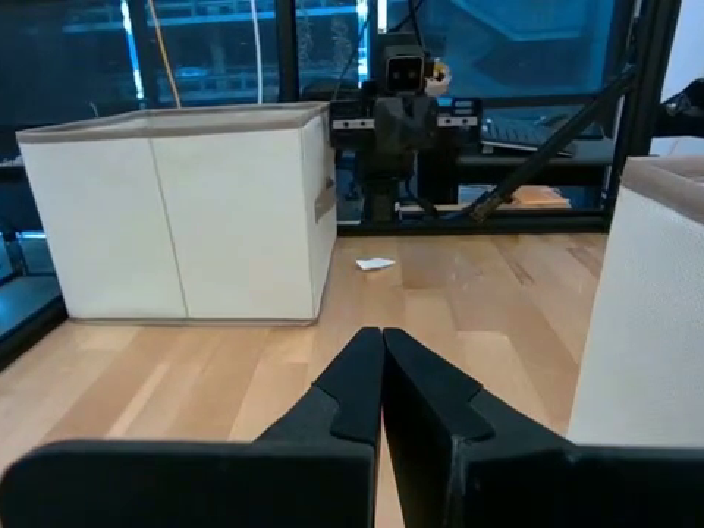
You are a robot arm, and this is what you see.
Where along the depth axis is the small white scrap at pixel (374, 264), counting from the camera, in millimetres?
Looks like 653mm.
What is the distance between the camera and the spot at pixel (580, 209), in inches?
31.7in.
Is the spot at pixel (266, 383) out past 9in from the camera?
yes
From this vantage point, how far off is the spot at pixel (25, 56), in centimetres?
287.6cm from the camera.
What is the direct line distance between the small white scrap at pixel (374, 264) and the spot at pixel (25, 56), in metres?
Approximately 3.329m.
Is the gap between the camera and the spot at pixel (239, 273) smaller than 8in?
no
